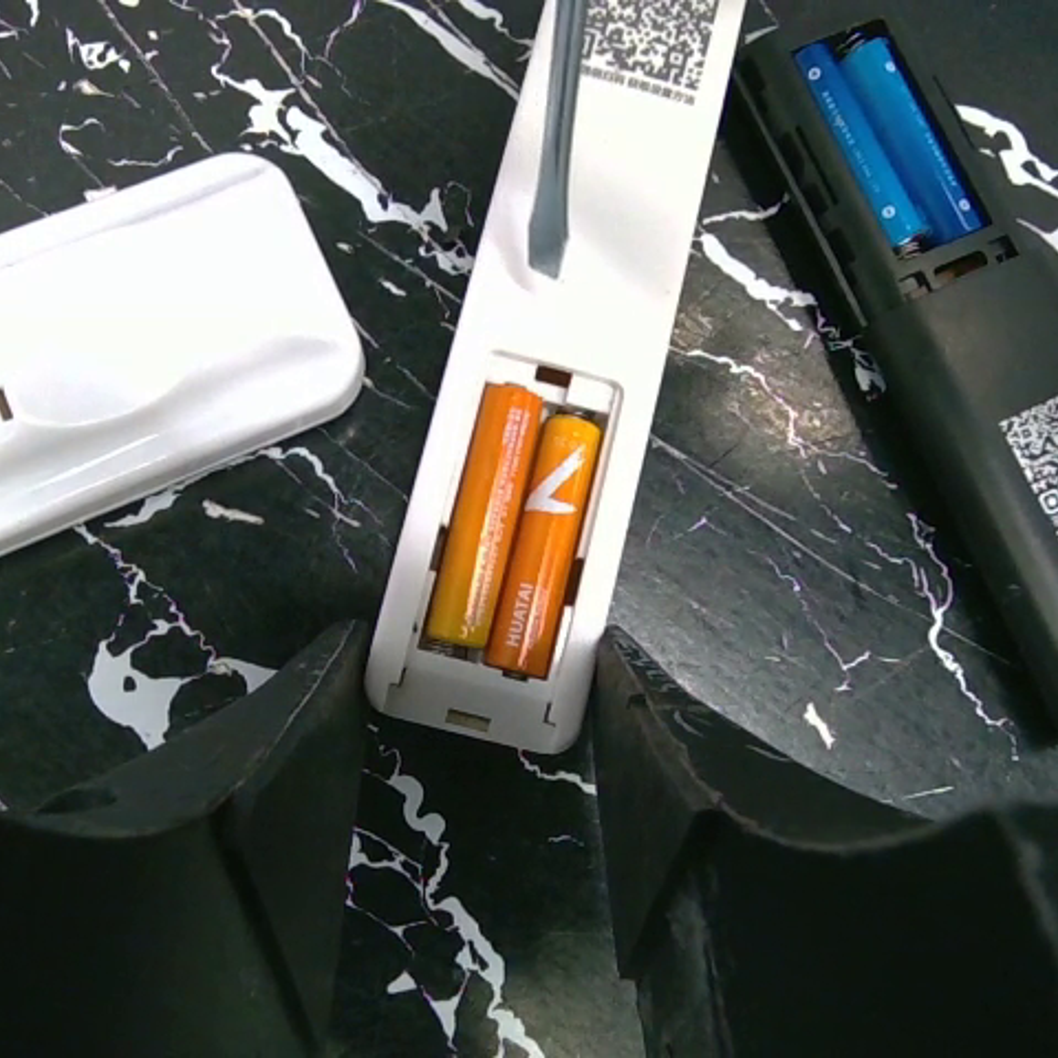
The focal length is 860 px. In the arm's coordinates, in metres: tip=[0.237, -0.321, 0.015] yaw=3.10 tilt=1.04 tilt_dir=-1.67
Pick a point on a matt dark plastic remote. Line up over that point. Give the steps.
Matt dark plastic remote: pixel (1037, 483)
Where the gripper would land: (477, 648)
Offset right in the image ~ 0.100 m
Offset up in the image ~ 0.029 m
Image right, in the arm's axes = (cos(yaw), sin(yaw)) = (cos(3.10), sin(3.10)) = (-0.999, 0.042)
Image up, in the arm's axes = (-sin(yaw), cos(yaw)) = (-0.042, -0.999)
Move = offset right * image right + offset up * image up = 0.100 * (-0.999, 0.042) + 0.029 * (-0.042, -0.999) = (-0.101, -0.025) m
Goal = tip + move = (0.237, -0.321) + (-0.101, -0.025) = (0.136, -0.346) m
Length of the move = sqrt((-0.101)**2 + (-0.025)**2) = 0.104 m
Lined up to begin with (within 0.02 m)? 0.104 >= 0.02, so no
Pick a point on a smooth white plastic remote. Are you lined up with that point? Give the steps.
Smooth white plastic remote: pixel (629, 243)
Where the gripper would land: (477, 648)
Offset right in the image ~ 0.023 m
Offset up in the image ~ 0.066 m
Image right, in the arm's axes = (cos(yaw), sin(yaw)) = (cos(3.10), sin(3.10)) = (-0.999, 0.042)
Image up, in the arm's axes = (-sin(yaw), cos(yaw)) = (-0.042, -0.999)
Move = offset right * image right + offset up * image up = 0.023 * (-0.999, 0.042) + 0.066 * (-0.042, -0.999) = (-0.026, -0.065) m
Goal = tip + move = (0.237, -0.321) + (-0.026, -0.065) = (0.211, -0.386) m
Length of the move = sqrt((-0.026)**2 + (-0.065)**2) = 0.070 m
Lined up (within 0.02 m)? 0.070 >= 0.02, so no
